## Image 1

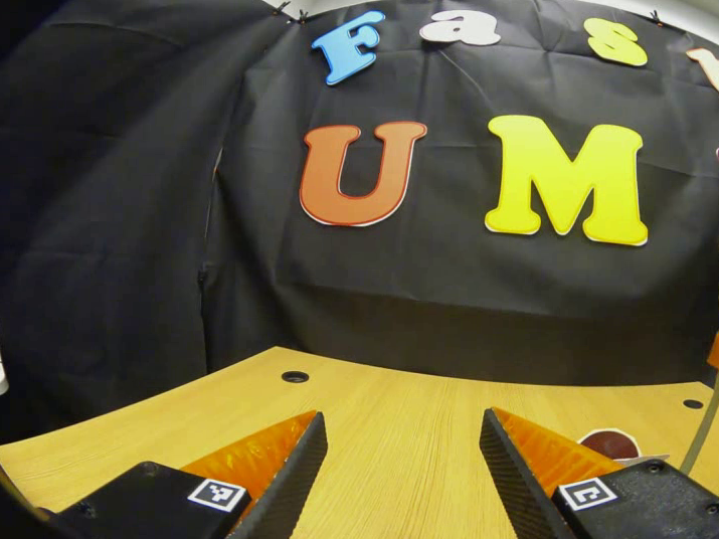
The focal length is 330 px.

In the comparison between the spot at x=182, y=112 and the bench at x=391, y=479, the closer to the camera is the bench at x=391, y=479.
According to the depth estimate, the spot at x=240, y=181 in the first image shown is 70 cm from the camera.
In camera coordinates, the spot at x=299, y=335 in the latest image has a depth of 69 cm.
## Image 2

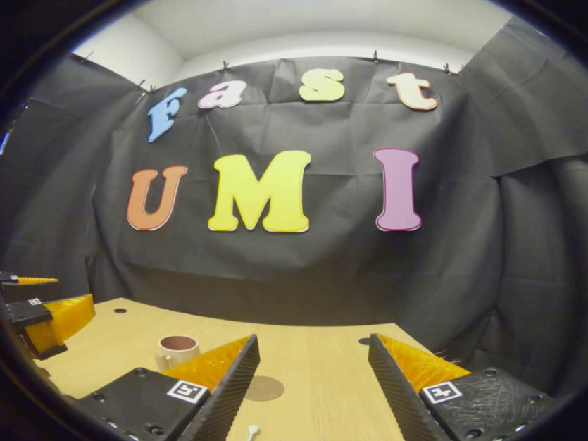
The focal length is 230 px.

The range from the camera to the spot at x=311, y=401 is 25 cm.
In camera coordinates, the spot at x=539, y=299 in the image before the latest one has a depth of 53 cm.
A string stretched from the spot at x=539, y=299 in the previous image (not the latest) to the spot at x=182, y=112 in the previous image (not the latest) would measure 90 cm.
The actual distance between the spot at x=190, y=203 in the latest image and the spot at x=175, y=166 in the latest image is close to 23 cm.
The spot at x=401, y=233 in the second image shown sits 65 cm from the camera.
